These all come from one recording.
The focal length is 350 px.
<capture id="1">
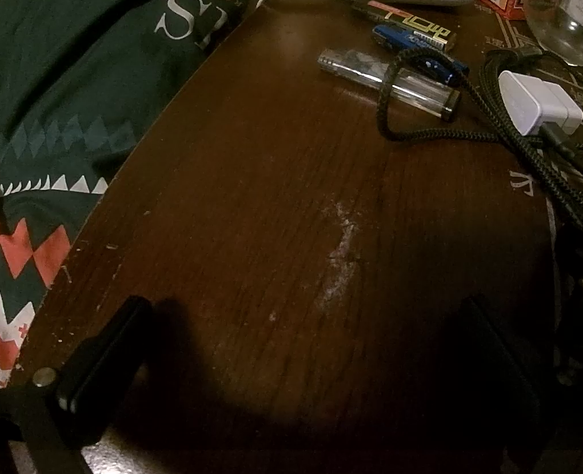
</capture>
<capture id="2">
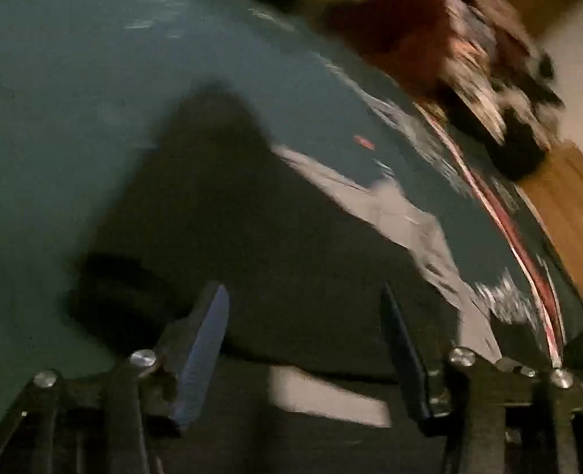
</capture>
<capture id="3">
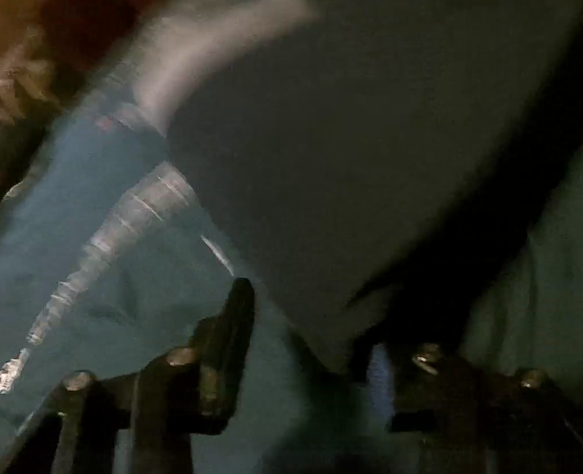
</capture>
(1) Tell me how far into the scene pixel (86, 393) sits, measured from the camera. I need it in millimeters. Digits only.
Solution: 66
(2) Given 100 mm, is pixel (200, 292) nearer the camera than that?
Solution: Nope
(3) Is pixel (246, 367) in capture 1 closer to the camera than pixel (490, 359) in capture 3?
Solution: Nope
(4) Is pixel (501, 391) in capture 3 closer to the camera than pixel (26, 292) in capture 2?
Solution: Yep
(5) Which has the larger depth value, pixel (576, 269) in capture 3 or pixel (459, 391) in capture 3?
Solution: pixel (576, 269) in capture 3
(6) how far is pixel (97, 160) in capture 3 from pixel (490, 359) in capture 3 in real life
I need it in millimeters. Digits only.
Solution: 517
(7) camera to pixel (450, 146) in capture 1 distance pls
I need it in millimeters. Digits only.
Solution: 221
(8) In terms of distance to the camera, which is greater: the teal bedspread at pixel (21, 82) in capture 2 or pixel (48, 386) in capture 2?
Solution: teal bedspread at pixel (21, 82) in capture 2
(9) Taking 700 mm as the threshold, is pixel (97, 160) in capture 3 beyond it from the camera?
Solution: Nope
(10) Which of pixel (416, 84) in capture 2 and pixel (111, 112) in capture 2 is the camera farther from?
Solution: pixel (416, 84) in capture 2
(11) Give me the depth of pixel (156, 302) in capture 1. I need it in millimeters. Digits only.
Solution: 170
